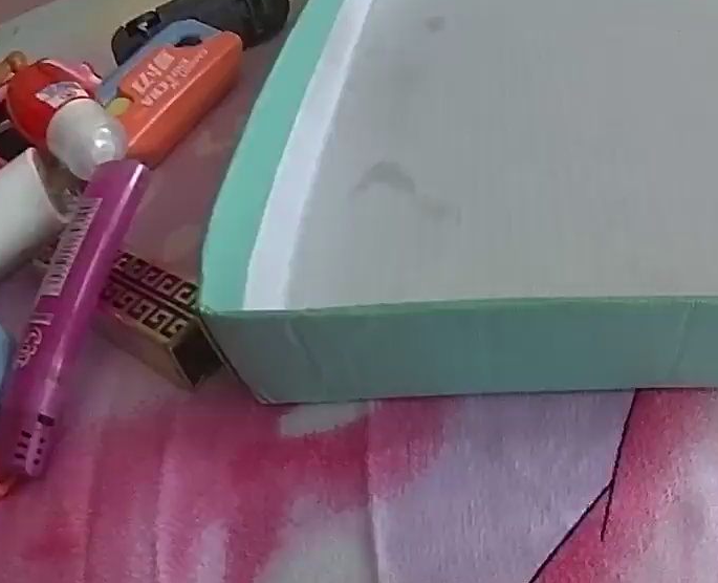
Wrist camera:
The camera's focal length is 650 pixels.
### How far does the camera sit from the surface at (422, 5)? Tell me briefly.
Somewhere near 247 mm.

### The pink floral blanket @ (594, 549) is how far from the shallow teal tray @ (697, 342)? Tell me briefly.
I'd say 41 mm.

### Could you estimate how much farther the surface at (226, 400) is from the camera than the pink floral blanket @ (594, 549)? Tell me briefly.
About 40 mm further away.

### Is the surface at (578, 470) nearer to the point the photo was taken from than the black cylinder @ (236, 1)? Write 1 for yes and 0 for no.
1

